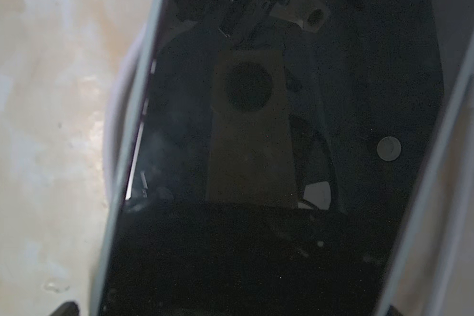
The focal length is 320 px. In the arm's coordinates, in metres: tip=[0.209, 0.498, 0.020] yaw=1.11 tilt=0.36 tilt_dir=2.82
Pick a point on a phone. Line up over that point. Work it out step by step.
Phone: pixel (271, 257)
Going straight down, the gripper lands at: (230, 305)
Offset right in the image ~ 0.011 m
Offset up in the image ~ 0.020 m
Image right, in the arm's axes = (cos(yaw), sin(yaw)) = (cos(1.11), sin(1.11)) = (0.445, 0.896)
Image up, in the arm's axes = (-sin(yaw), cos(yaw)) = (-0.896, 0.445)
Move = offset right * image right + offset up * image up = 0.011 * (0.445, 0.896) + 0.020 * (-0.896, 0.445) = (-0.013, 0.019) m
Goal = tip + move = (0.209, 0.498) + (-0.013, 0.019) = (0.196, 0.517) m
Distance to move = sqrt((-0.013)**2 + 0.019**2) = 0.023 m
Already lined up (within 0.02 m)? 0.023 >= 0.02, so no
